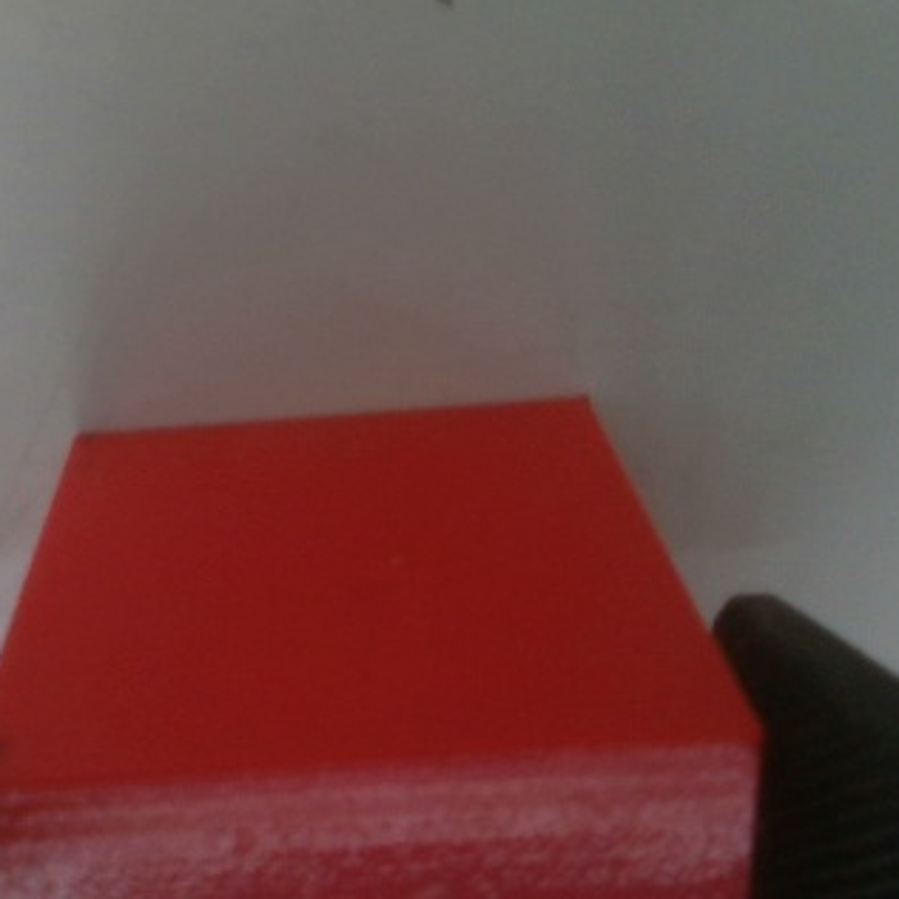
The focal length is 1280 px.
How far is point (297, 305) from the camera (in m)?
0.125
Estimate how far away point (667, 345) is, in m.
0.125
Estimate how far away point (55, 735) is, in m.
0.092
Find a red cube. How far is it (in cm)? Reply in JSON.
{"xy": [359, 627], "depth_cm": 10.1}
